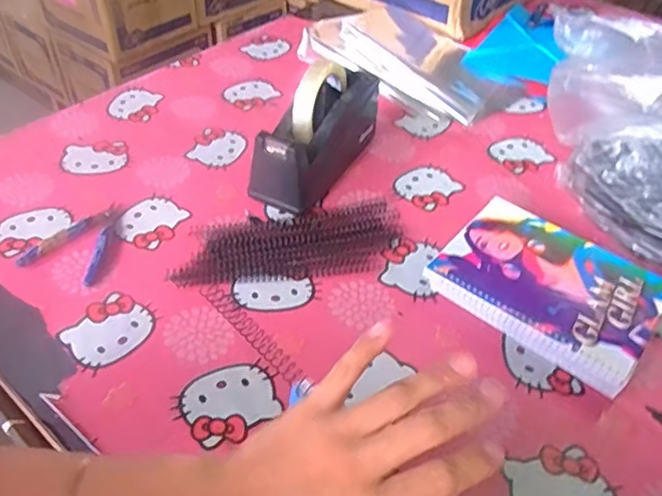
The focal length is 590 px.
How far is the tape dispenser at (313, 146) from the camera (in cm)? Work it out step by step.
Edge pixels: (365, 72), (265, 204)
Real size parallel to the image plane ≈ 19.5 cm
Size in the image = √((365 - 265)² + (204 - 72)²) = 166 px
Distance = focal length × real size / size in the image = 590 × 19.5 / 166 = 69.3 cm
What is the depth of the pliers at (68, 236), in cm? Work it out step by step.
Edge pixels: (18, 266), (122, 210)
Real size parallel to the image plane ≈ 12.5 cm
Size in the image = √((122 - 18)² + (266 - 210)²) = 118 px
Distance = focal length × real size / size in the image = 590 × 12.5 / 118 = 62.5 cm
